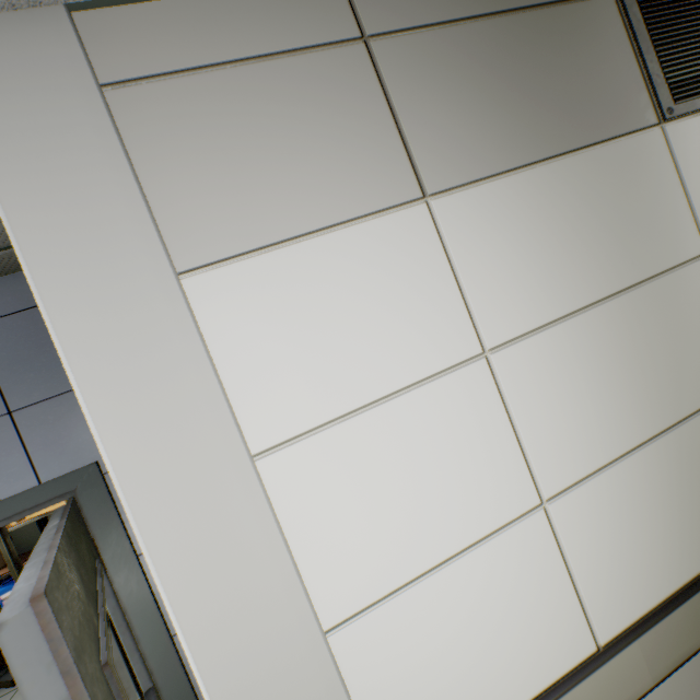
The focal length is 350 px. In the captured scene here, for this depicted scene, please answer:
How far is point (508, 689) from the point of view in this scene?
1019 mm

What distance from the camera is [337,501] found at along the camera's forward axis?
940mm

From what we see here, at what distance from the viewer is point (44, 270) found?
0.79 metres

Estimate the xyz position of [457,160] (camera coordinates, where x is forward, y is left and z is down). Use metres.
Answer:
(1.08, -0.33, -0.59)

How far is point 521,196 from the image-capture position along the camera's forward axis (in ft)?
3.69

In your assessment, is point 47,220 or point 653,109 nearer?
point 47,220

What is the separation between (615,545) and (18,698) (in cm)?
609

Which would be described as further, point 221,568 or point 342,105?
point 342,105

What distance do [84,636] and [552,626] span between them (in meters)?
1.27

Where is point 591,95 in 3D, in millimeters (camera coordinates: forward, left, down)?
(1211, -834, -880)

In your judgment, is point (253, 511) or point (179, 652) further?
point (179, 652)

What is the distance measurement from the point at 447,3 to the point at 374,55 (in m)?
0.33

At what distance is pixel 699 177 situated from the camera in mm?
1303

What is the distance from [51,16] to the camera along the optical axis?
0.82 m

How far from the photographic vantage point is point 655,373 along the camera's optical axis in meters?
1.21

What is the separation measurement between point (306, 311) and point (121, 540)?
1842mm

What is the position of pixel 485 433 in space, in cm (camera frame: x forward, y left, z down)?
(105, -40, 25)

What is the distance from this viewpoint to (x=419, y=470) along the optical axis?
1.00 meters

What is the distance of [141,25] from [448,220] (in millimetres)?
958

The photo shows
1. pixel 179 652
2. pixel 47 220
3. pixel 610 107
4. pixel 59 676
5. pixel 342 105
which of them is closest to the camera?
pixel 59 676

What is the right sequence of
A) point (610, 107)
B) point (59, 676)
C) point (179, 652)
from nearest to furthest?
point (59, 676)
point (610, 107)
point (179, 652)

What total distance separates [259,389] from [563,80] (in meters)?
1.43

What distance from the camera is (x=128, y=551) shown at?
1.89 metres
